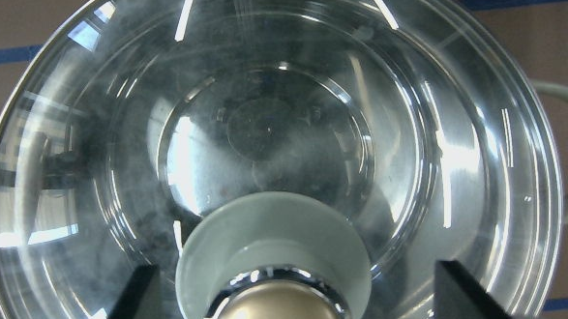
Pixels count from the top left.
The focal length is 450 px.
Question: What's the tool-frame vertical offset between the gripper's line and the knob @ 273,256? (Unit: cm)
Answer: Up by 1.7 cm

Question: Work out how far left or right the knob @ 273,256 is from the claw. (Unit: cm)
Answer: Left by 0.8 cm

